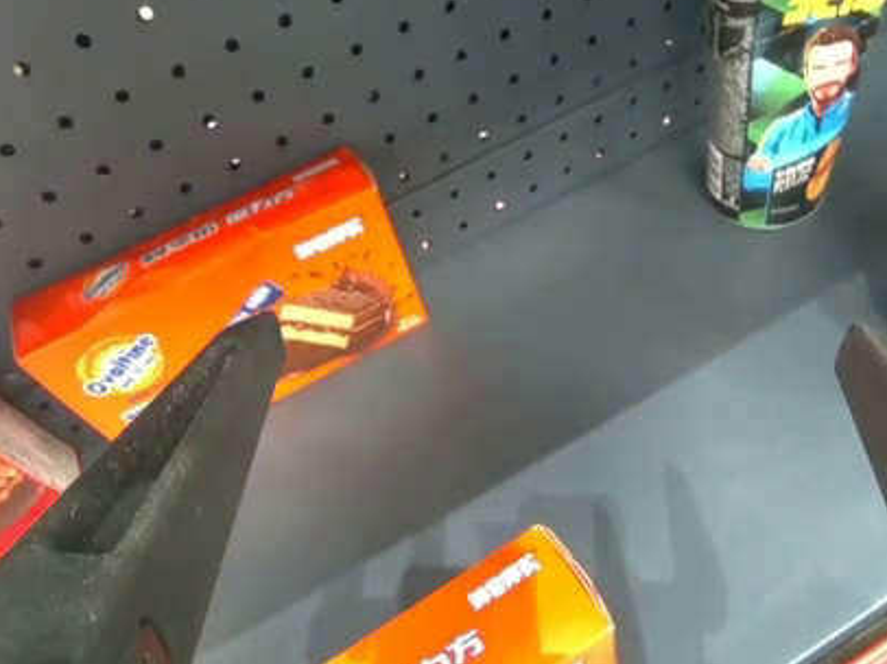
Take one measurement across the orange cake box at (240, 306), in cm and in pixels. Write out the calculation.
Physical size ≈ 17.6 cm
Edges: (53, 395), (395, 233)
Size in pixels = √((395 - 53)² + (395 - 233)²) = 378 px
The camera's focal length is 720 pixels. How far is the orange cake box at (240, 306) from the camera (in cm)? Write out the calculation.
Distance = focal length × physical size / size in pixels = 720 × 17.6 / 378 = 33.5 cm
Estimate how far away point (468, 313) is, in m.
0.414
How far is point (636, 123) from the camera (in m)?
0.443
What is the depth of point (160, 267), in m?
0.325
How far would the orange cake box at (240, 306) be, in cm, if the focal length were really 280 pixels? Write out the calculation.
Distance = focal length × physical size / size in pixels = 280 × 17.6 / 378 = 13.0 cm
